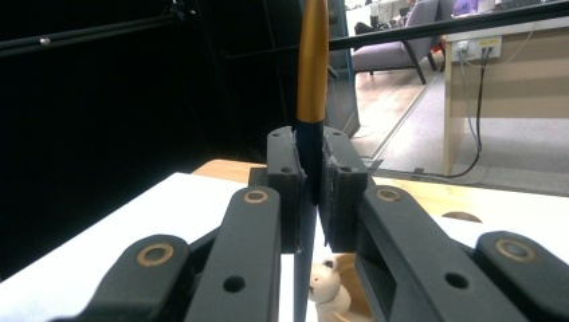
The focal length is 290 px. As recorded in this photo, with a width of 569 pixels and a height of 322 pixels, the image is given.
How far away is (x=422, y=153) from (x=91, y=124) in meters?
1.741

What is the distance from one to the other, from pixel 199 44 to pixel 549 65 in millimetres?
1443

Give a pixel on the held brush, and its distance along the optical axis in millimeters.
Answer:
(312, 74), 92 millimeters

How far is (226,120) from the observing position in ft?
5.075

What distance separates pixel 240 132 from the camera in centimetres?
158.2

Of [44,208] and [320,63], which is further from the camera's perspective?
[44,208]

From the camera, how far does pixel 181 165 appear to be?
1444 mm

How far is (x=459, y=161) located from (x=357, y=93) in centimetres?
178.7

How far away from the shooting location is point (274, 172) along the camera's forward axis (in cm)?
8.4

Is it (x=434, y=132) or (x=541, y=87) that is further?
(x=434, y=132)

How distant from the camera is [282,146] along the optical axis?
0.101 metres

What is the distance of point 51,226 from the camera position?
1.010m

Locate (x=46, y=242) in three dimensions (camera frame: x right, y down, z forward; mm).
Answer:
(-824, 279, 1003)

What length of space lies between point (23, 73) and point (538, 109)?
1.888m

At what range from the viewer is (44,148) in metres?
0.977

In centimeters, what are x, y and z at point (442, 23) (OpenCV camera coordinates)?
(49.6, -43.3, 90.3)

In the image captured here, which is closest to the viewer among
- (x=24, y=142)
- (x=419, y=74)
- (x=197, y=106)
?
(x=24, y=142)

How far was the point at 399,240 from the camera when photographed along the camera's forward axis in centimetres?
6.0
